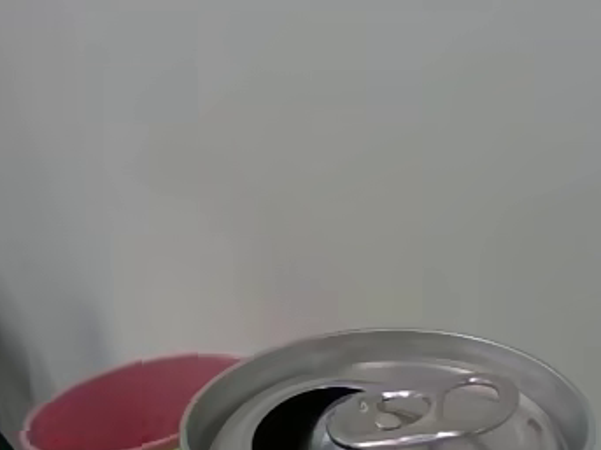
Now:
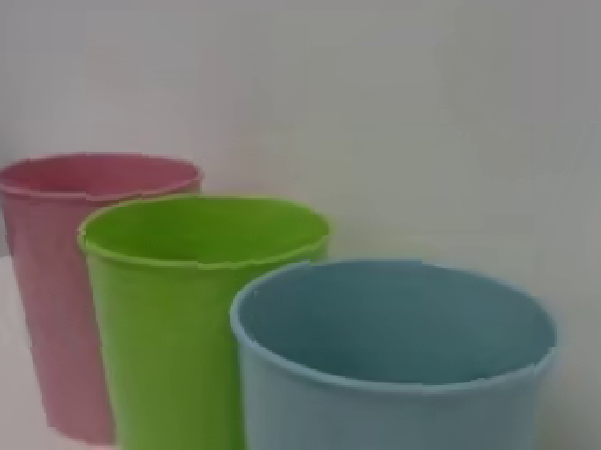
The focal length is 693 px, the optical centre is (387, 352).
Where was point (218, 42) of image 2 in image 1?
[245, 220]
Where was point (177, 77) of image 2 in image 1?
[215, 254]
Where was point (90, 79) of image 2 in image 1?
[140, 252]
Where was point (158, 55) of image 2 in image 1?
[193, 231]
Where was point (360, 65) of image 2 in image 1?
[396, 248]
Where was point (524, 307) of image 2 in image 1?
out of view
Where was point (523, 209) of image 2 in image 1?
out of view
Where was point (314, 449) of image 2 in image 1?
out of view
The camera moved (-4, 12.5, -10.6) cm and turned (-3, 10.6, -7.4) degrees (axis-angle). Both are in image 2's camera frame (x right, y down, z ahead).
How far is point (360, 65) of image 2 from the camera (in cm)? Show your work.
Match in image 1: (396, 248)
Lens distortion: small
Without the rotation = (396, 248) rotated by (3, -10.6, 7.4) degrees = (283, 203)
Disparity in y = 203 - 65 = 138 px
Pixels from centre = 203 - 352 = -149 px
Depth = (focal length * move down - pixels from centre * move ahead) / disparity = (693 * 12.5 - (-149) * (-10.6)) / 138 = (8662.5 - 1579.4) / 138 = 7083.1 / 138 = 51.3 cm
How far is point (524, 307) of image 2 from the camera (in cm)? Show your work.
Match in image 1: out of view, so can't triangulate
Estimated depth: about 37.7 cm
